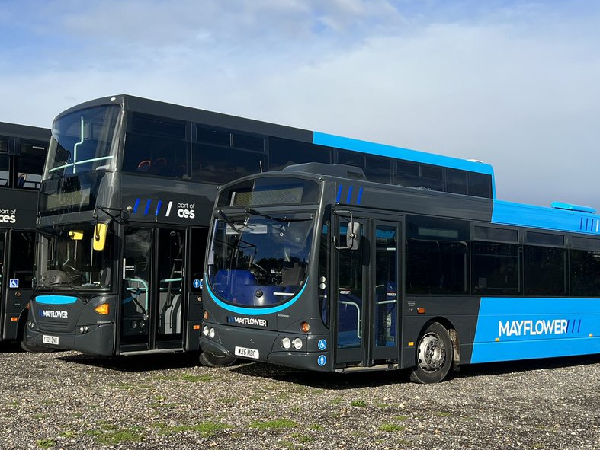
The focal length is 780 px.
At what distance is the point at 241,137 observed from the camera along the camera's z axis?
1383 cm

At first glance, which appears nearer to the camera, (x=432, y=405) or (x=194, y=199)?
(x=432, y=405)

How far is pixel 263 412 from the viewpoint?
9.19m

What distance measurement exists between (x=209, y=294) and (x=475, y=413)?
4259mm

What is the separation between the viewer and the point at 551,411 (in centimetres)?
980

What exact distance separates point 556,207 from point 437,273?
4403 mm

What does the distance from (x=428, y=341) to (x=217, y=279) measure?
333cm

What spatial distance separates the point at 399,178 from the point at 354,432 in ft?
28.1

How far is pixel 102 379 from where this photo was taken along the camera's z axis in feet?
38.3

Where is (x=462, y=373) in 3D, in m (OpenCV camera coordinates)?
(2.78, 2.55, 13.46)

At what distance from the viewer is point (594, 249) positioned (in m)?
15.2

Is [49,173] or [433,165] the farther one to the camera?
[433,165]

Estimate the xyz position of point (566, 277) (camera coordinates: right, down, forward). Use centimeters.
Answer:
(490, 97, 1450)

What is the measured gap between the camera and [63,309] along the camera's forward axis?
12.4 metres

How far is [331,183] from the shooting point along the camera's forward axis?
10731 millimetres

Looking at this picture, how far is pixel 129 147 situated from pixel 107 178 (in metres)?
0.60

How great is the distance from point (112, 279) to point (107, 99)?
290 centimetres

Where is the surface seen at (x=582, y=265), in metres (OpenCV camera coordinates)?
(5.34, 0.76, 14.90)

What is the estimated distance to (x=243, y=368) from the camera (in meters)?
13.1

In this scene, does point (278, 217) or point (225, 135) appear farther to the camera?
point (225, 135)

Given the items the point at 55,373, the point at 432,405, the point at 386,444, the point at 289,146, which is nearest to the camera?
the point at 386,444

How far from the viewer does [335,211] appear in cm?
1068

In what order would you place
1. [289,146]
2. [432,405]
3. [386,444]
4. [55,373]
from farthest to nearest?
[289,146] → [55,373] → [432,405] → [386,444]
